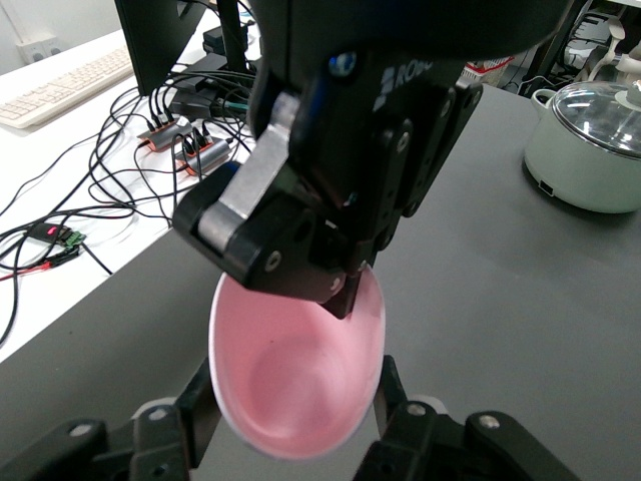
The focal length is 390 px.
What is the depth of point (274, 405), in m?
0.18
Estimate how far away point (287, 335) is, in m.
0.19
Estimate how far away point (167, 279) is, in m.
0.59
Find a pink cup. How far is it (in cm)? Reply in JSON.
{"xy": [296, 370], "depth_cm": 19.0}
